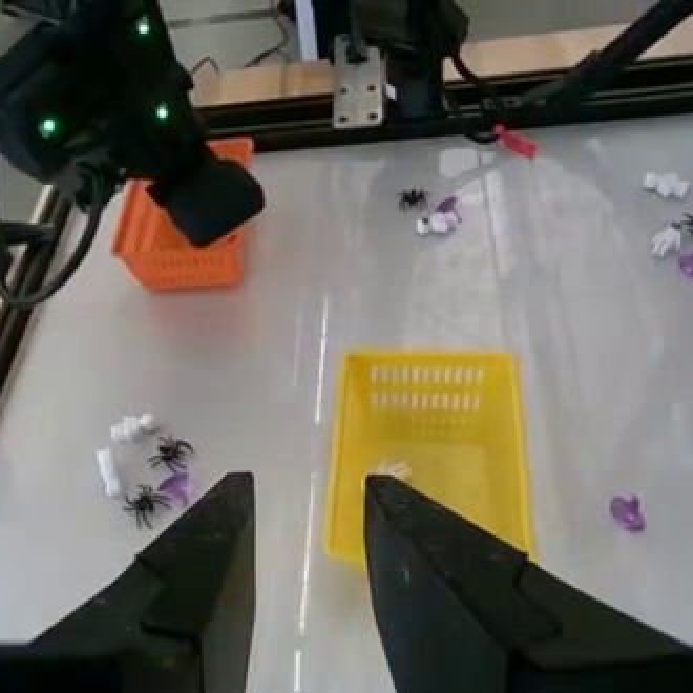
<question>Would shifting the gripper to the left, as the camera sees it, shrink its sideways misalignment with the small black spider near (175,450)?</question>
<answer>yes</answer>
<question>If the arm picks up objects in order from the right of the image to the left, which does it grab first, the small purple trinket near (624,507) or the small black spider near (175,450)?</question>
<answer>the small purple trinket</answer>
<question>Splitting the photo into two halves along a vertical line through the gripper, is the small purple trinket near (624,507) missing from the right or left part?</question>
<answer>left</answer>
